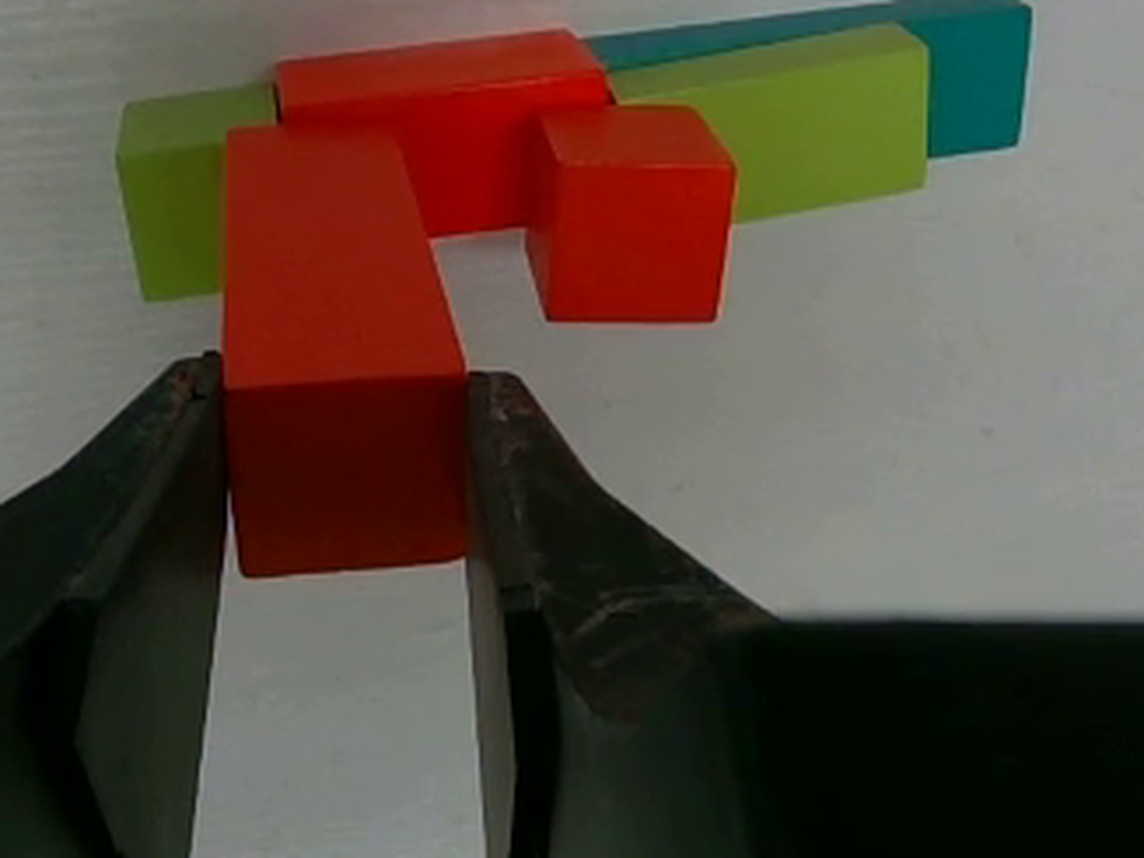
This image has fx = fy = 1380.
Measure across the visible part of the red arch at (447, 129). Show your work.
Physical span ≈ 3.2 cm
Endpoints: (438, 42), (459, 233)
Span in pixels = √((459 − 438)² + (233 − 42)²) = 192 px
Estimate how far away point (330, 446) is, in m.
0.142
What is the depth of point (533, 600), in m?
0.084
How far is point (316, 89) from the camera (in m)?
0.212
